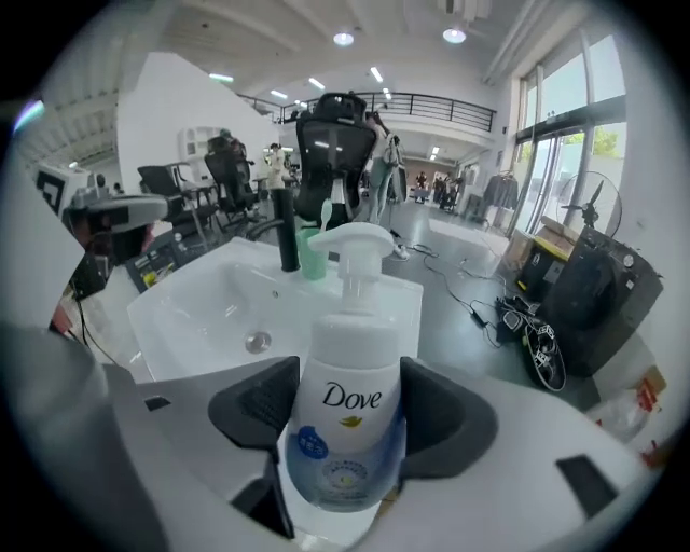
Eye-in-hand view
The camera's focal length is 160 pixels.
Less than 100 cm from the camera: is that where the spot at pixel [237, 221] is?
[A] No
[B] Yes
A
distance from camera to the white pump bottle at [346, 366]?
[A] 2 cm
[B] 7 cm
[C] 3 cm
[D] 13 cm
B
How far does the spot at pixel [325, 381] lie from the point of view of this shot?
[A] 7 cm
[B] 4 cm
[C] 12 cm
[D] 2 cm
A
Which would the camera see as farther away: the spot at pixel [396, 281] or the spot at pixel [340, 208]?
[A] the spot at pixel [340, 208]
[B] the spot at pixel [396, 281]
A
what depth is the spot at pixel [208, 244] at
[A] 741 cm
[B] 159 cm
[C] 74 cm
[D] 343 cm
B
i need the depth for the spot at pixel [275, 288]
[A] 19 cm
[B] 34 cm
B
